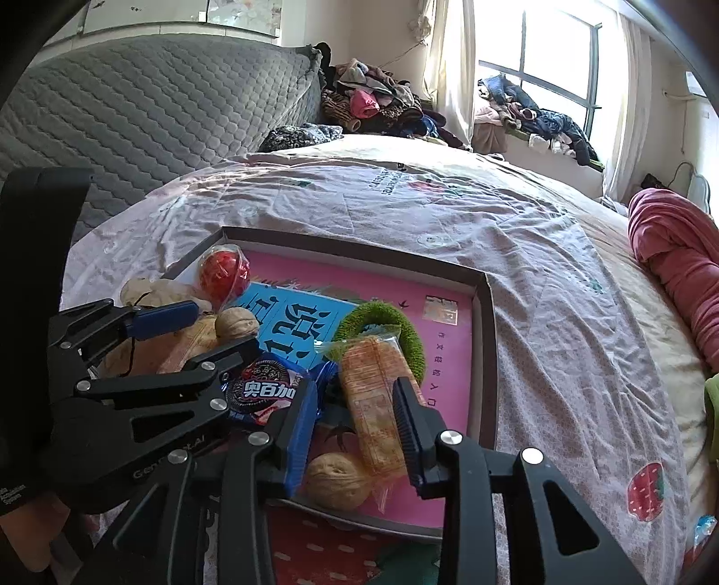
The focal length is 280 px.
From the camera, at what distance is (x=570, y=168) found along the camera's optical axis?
1.665 metres

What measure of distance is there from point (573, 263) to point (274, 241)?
43.4 cm

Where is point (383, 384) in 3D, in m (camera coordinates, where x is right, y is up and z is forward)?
(0.014, -0.037, 0.143)

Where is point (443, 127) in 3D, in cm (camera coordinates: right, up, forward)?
(66.2, 143.5, 169.1)

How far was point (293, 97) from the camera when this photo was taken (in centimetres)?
96.3

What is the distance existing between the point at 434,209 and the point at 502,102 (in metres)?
2.440

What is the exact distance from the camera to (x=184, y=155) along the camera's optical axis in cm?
61.4

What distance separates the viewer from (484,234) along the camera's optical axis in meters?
0.340

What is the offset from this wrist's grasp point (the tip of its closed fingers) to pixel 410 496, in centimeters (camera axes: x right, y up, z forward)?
(2.9, -6.7, 0.1)

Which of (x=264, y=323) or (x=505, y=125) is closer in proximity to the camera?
(x=264, y=323)

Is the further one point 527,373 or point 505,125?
point 505,125

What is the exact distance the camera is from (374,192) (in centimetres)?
45.1

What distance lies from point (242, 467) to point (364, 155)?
3.037ft

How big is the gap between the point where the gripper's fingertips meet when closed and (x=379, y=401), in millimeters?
15

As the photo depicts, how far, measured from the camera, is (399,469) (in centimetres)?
12.0

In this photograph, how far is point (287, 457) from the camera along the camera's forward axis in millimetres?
68

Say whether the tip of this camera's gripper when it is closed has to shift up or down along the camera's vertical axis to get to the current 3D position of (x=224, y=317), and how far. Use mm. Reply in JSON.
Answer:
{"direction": "up", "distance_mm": 34}

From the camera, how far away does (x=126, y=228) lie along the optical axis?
0.367 m

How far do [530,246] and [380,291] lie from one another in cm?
26.1

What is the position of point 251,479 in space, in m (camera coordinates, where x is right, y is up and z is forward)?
(-0.026, -0.041, 0.057)

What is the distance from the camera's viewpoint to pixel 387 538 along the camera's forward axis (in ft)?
0.375

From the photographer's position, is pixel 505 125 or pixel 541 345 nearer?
pixel 541 345

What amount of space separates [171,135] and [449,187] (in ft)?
2.575

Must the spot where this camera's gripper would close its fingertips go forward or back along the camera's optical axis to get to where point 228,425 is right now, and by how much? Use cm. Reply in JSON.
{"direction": "back", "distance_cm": 3.3}

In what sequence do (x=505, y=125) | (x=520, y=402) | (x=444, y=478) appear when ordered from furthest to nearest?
(x=505, y=125) → (x=520, y=402) → (x=444, y=478)

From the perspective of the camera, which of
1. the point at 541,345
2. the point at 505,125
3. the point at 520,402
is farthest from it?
the point at 505,125

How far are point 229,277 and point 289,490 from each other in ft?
0.633
